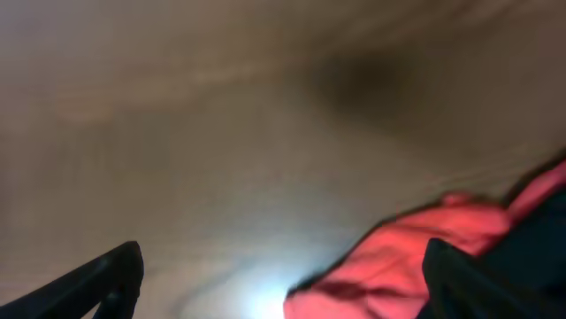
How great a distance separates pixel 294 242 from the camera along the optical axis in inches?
10.76

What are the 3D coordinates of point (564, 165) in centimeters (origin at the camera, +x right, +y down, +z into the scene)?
(22.5, 0.5, 22.5)

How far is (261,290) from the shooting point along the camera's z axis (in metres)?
0.275

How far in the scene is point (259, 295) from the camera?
0.901ft

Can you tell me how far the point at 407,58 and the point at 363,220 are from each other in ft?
0.517

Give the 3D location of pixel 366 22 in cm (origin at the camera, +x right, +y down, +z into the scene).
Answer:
(8.5, -13.4, 28.2)

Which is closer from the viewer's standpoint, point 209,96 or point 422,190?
point 422,190

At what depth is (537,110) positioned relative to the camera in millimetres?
242

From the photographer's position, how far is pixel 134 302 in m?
0.091

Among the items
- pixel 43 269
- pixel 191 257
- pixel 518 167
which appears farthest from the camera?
pixel 43 269

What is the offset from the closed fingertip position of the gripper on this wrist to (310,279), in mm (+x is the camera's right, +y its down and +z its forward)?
(28, 78, 171)

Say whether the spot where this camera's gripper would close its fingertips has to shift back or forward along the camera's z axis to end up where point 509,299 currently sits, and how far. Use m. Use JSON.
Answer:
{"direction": "back", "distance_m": 0.034}

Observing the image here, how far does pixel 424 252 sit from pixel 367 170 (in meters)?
0.083

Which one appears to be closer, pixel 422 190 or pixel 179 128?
pixel 422 190

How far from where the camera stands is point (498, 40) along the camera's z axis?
0.255m

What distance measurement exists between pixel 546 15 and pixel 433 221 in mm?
205

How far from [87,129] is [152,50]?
12.1 cm

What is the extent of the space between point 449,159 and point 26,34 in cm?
52.7

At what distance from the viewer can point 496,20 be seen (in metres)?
0.257

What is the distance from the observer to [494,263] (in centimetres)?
21.5

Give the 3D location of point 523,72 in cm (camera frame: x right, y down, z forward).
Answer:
(21.2, -7.5, 24.8)

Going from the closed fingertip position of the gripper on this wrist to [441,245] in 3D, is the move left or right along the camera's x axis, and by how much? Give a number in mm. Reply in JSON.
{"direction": "right", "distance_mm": 50}

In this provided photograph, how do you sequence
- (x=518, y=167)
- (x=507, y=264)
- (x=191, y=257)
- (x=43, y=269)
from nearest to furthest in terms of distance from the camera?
1. (x=507, y=264)
2. (x=518, y=167)
3. (x=191, y=257)
4. (x=43, y=269)

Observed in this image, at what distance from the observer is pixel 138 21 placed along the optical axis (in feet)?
1.113

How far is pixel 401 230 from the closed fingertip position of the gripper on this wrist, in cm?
18.3

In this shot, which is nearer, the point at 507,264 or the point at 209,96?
the point at 507,264

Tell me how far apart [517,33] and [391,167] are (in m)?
0.162
